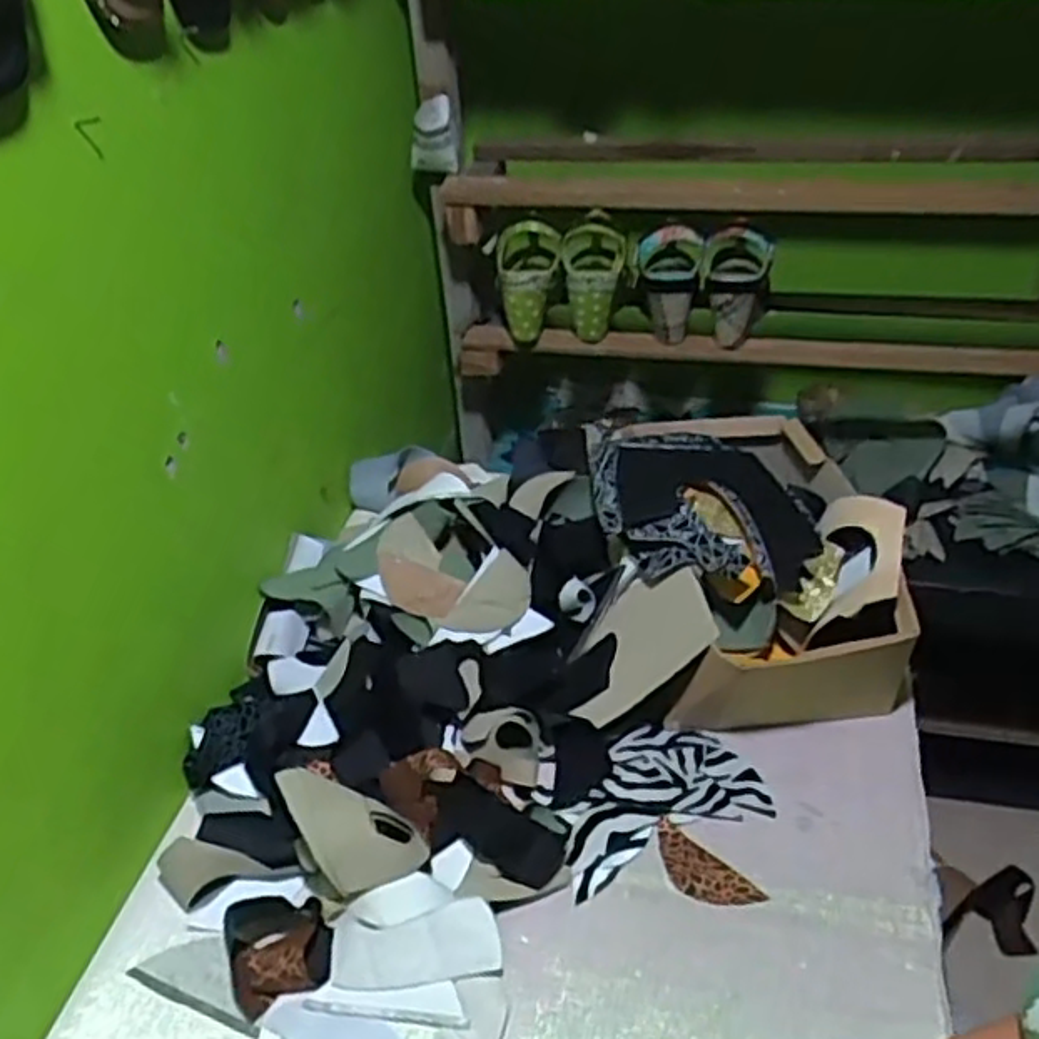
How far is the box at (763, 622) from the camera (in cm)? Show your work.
Edge pixels: (619, 511), (906, 513)
True size ≈ 27.7 cm
Size in pixels = √((906 − 619)² + (513 − 511)²) = 287 px
Focal length ≈ 940 px
Distance = focal length × true size ÷ size in pixels = 940 × 27.7 ÷ 287 = 90.7 cm
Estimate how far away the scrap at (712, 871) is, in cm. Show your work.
Edge pixels: (659, 825), (761, 903)
True size ≈ 9.9 cm
Size in pixels = √((761 − 659)² + (903 − 825)²) = 128 px
Distance = focal length × true size ÷ size in pixels = 940 × 9.9 ÷ 128 = 72.7 cm
